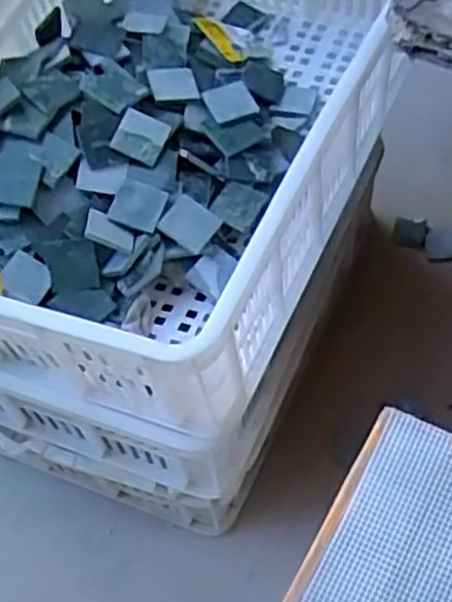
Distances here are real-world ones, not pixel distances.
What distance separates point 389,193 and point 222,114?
0.542m

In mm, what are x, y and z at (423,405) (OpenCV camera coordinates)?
(273, 144, 996)

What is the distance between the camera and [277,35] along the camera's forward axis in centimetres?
98.4

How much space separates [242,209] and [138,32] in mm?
261

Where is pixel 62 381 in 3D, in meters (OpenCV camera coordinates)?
(-0.155, 0.079, 0.710)

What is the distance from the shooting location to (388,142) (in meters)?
1.205

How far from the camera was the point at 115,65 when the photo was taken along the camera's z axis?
84.5cm

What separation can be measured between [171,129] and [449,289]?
1.700ft

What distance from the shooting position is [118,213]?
75.1cm

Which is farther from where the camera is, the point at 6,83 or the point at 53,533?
the point at 53,533

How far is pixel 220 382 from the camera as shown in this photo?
625mm

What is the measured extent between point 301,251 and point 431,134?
1.693ft

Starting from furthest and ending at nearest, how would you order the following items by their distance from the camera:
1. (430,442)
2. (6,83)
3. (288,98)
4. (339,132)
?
1. (288,98)
2. (6,83)
3. (339,132)
4. (430,442)

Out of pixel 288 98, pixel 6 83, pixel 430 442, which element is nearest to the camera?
pixel 430 442

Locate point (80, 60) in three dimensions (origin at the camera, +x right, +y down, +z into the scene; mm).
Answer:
(-155, -253, 870)

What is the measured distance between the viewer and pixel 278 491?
934mm

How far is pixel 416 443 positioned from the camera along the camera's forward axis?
0.528 metres

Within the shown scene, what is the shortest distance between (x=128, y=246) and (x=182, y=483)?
25.9cm

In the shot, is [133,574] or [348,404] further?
[348,404]

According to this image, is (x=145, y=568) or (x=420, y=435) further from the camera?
(x=145, y=568)

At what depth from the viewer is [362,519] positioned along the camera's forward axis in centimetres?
51.3

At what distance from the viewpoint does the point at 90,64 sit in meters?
0.859

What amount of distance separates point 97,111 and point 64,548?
51.5 centimetres
